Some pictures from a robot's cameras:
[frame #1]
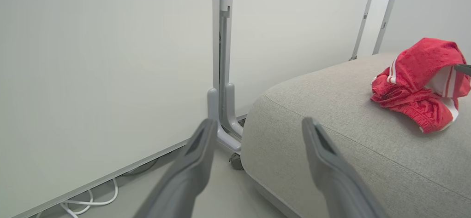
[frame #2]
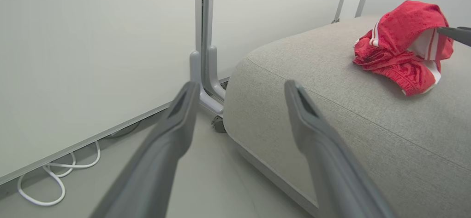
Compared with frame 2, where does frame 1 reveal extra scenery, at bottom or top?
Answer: top
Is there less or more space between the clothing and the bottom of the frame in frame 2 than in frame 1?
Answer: more
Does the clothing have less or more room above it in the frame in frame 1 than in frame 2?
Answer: more
